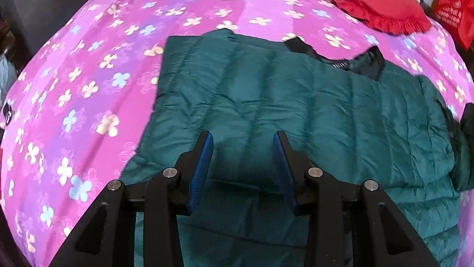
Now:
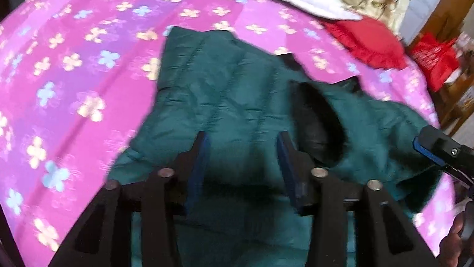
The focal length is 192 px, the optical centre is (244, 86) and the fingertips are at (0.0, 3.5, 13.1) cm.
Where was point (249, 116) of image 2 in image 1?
[247, 109]
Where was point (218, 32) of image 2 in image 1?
[213, 32]
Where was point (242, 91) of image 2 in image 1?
[238, 85]
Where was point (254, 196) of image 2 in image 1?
[258, 192]
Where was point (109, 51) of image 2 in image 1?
[120, 72]
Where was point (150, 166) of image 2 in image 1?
[155, 169]
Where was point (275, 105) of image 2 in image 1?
[275, 94]
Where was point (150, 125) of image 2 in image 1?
[149, 131]
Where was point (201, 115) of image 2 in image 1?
[195, 115]
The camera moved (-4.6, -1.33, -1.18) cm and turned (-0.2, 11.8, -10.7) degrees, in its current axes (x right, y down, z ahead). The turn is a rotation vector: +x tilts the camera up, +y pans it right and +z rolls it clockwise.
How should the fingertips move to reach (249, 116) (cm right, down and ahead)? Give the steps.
In image 1: (247, 109)
Lens distortion: small
With the camera's turn undone = (247, 109) rotated by (0.2, -11.8, 10.7) degrees = (203, 105)
Disparity in x = 203 - 249 = -46 px
Pixels from centre = 203 - 244 = -41 px
Depth = (focal length * move right - pixels from centre * move ahead) / disparity = (192 * (-4.6) - (-41) * (-1.18)) / (-46) = (-883.2 - 48.38) / (-46) = -931.58 / (-46) = 20.3 cm
Right of the camera = (x - centre x) * depth / focal length = (249 - 244) * 20.3 / 192 = 0.5 cm
Down from the camera = (y - centre y) * depth / focal length = (116 - 86) * 20.3 / 192 = 3.2 cm
Offset = (right, down, depth) - fingertips = (0.5, 3.2, 20.3) - (0.0, 3.5, 13.1) = (0.5, -0.3, 7.2) cm
Between the fingers? no
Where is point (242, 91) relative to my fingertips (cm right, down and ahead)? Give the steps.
In image 1: (238, 85)
Lens distortion: small
With the camera's turn undone = (238, 85) rotated by (0.2, -11.8, 10.7) degrees = (198, 79)
Disparity in x = 198 - 242 = -44 px
Pixels from centre = 198 - 244 = -46 px
Depth = (focal length * move right - pixels from centre * move ahead) / disparity = (192 * (-4.6) - (-46) * (-1.18)) / (-44) = (-883.2 - 54.28) / (-44) = -937.48 / (-44) = 21.3 cm
Right of the camera = (x - centre x) * depth / focal length = (242 - 244) * 21.3 / 192 = -0.2 cm
Down from the camera = (y - centre y) * depth / focal length = (91 - 86) * 21.3 / 192 = 0.6 cm
Offset = (right, down, depth) - fingertips = (-0.2, 0.6, 21.3) - (0.0, 3.5, 13.1) = (-0.2, -2.9, 8.2) cm
Between the fingers? no
